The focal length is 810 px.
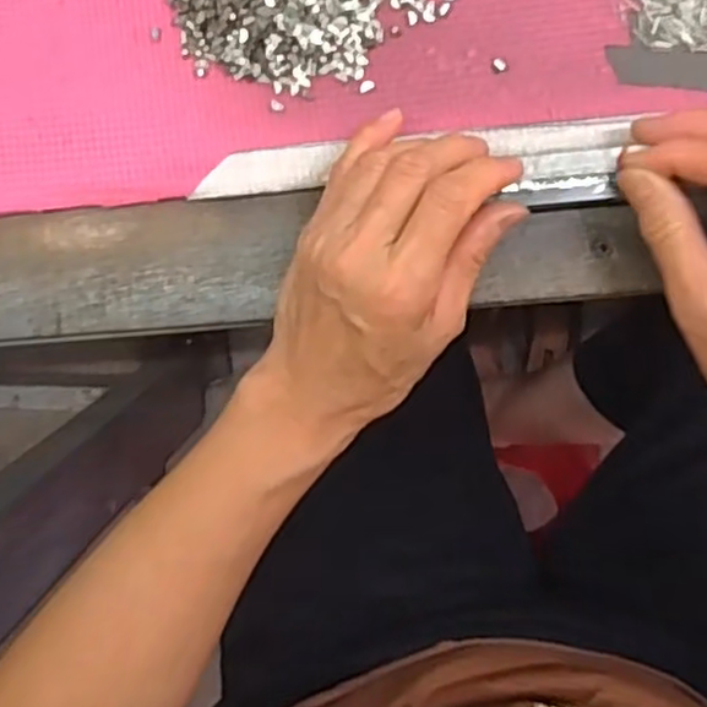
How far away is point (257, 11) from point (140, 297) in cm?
14.4

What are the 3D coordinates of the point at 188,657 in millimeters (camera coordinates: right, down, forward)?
(-70, 119, 373)

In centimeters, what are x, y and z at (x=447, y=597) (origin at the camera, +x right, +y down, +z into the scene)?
(5.6, 14.1, 55.8)

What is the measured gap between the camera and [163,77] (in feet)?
1.186

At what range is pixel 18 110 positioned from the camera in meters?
0.363

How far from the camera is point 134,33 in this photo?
1.182 feet

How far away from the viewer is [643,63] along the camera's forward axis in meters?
0.358

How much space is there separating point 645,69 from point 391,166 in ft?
0.445

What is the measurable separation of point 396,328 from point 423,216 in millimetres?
45

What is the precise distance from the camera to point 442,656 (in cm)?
47.9

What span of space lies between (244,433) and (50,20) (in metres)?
0.216

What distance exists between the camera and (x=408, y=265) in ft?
1.013

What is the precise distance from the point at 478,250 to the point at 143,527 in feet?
0.595

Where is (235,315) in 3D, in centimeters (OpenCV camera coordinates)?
(-5.6, -2.0, 38.0)

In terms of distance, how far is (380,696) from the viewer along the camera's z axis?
1.538 feet

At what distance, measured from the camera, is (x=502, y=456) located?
99.5cm

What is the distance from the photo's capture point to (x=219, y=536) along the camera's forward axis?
35.7 centimetres
